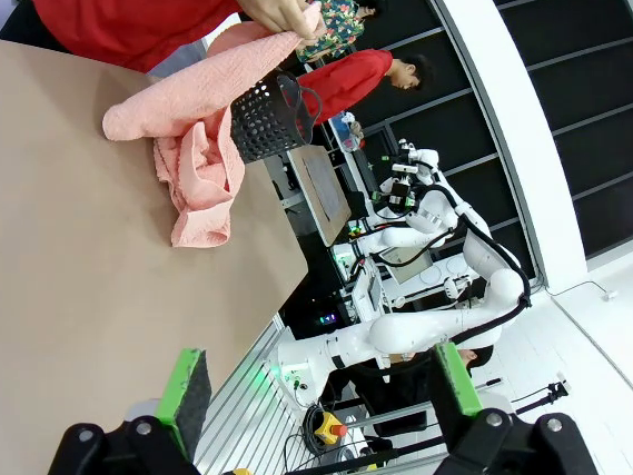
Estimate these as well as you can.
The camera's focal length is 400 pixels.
### The surface at (149, 345) or the towel located at (195, 136): which one is farther away from the camera?
the towel located at (195, 136)

### So how far away from us is the surface at (144, 78) in this picture in cm?
around 72.4 cm

### Estimate how far from the lens the surface at (614, 456) is. I need it in cm.
around 186.7 cm

### Q: distance between the surface at (120, 225) and the towel located at (195, 136) in cm?
around 18.7 cm

